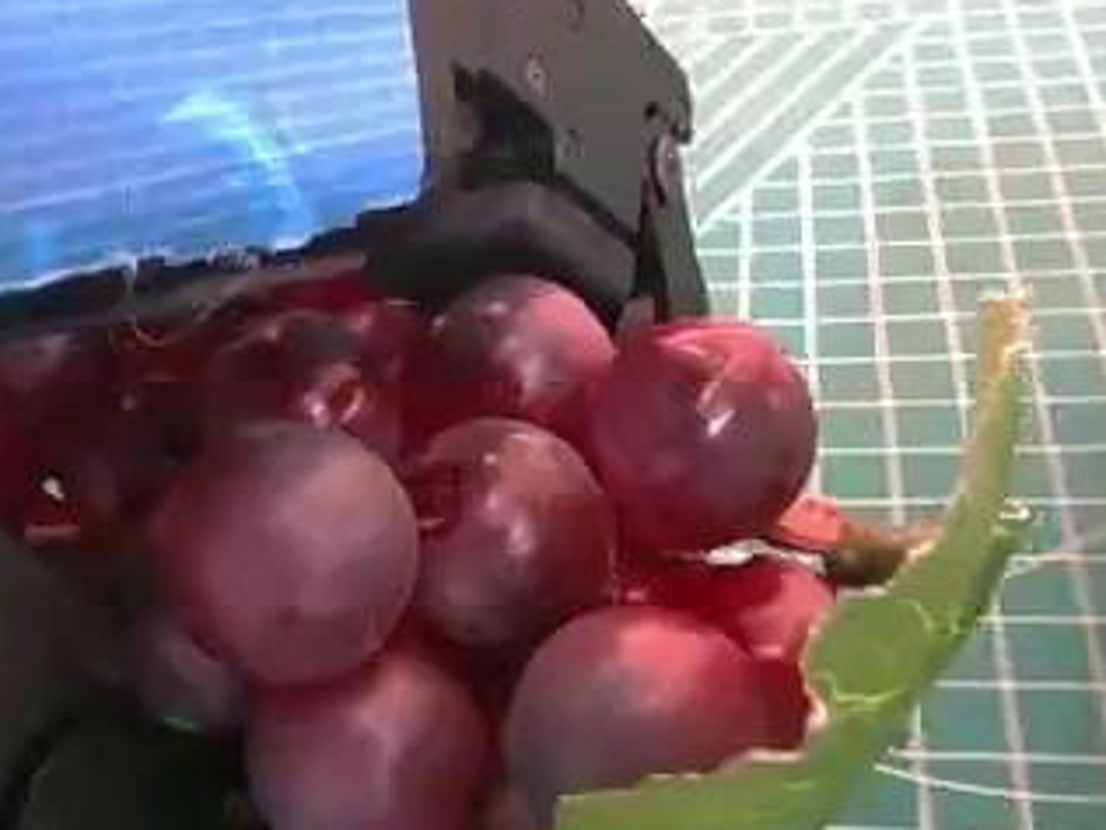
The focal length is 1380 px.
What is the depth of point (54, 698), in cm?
9.3
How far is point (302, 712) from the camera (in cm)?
9.8
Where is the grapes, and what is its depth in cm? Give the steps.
Location: (453, 548)
Edges: (512, 422), (512, 656)
Span in the image = 656 - 422 = 234 px
Real span: about 1.8 cm
Distance = focal length * real span / span in the image = 1380 * 1.8 / 234 = 10.6 cm
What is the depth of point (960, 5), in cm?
27.7
